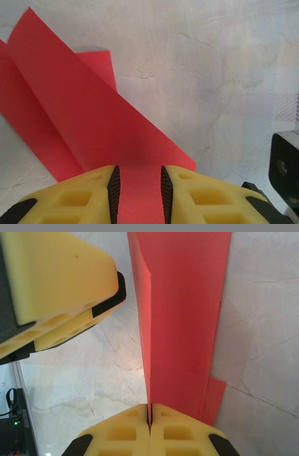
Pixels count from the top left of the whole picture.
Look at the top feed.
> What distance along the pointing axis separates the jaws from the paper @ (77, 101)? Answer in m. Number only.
0.03
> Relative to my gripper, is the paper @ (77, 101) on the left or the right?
left
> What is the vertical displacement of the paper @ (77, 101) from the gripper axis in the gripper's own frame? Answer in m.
up by 0.02
